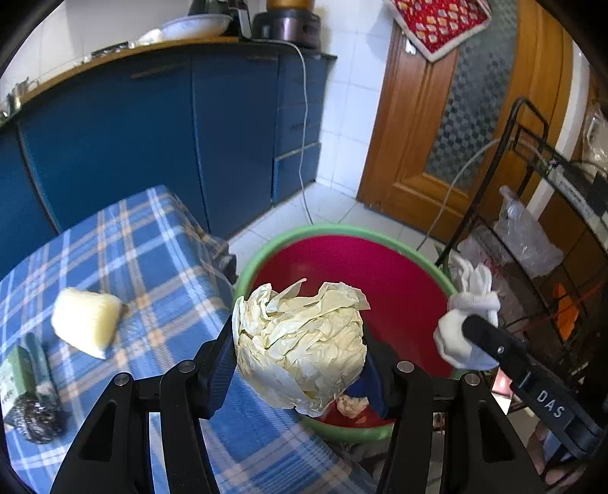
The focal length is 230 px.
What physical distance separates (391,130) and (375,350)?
3.600 feet

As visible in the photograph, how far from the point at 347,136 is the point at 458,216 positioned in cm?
70.4

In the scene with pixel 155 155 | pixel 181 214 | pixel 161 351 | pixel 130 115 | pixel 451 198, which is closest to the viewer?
pixel 161 351

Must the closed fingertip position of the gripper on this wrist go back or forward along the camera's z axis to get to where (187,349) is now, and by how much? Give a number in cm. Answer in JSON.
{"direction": "forward", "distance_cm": 2.0}

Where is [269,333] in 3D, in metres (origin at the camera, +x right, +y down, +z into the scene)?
(-0.012, 0.030, 0.094)

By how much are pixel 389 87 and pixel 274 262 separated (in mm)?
1003

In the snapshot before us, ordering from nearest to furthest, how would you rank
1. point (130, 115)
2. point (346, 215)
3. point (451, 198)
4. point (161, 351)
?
1. point (161, 351)
2. point (130, 115)
3. point (451, 198)
4. point (346, 215)

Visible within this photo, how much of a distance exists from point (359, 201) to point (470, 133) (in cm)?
73.7

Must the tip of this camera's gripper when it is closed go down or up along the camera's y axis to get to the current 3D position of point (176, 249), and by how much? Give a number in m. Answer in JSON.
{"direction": "up", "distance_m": 0.045}

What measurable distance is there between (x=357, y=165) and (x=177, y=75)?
1.02 m

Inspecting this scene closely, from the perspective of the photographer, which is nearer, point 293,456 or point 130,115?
point 293,456

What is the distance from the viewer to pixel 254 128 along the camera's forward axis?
2.495ft

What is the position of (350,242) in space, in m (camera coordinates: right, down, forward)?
(0.068, -0.022, 0.302)

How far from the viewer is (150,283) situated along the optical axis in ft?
0.60

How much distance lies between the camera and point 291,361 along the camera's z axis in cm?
8.4

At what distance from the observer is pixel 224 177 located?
0.78 metres

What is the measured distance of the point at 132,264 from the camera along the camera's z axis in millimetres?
196

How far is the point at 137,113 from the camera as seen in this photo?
379mm

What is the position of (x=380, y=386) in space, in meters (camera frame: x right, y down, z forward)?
(0.028, 0.044, 0.070)

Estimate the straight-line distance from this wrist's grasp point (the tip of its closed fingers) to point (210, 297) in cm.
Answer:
8.8

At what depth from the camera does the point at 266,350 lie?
0.292 feet

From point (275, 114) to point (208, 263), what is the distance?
77.2 centimetres

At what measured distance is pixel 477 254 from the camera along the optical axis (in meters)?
0.44

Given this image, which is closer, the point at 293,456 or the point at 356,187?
the point at 293,456

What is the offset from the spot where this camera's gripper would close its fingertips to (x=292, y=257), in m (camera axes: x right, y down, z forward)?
(-0.007, -0.037, 0.154)

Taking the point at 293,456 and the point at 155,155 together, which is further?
the point at 155,155

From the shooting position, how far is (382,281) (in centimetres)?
32.0
